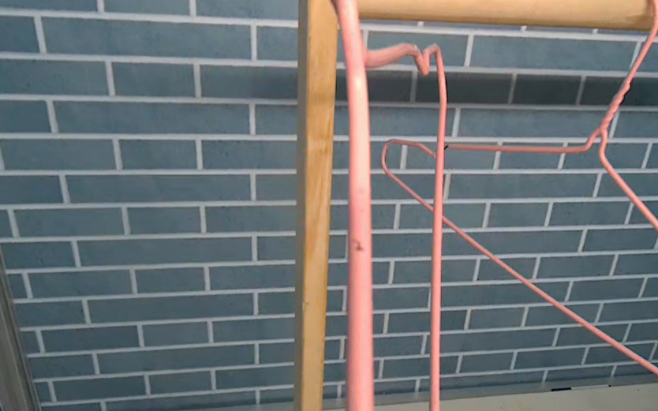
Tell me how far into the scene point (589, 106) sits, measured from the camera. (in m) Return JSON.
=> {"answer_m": 0.654}
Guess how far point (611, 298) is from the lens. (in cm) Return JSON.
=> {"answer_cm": 79.9}
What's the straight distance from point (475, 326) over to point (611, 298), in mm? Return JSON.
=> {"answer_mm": 221}
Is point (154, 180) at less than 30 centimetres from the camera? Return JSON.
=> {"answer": false}
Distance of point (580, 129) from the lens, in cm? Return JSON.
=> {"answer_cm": 66.8}
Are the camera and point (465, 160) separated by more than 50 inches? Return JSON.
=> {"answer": false}
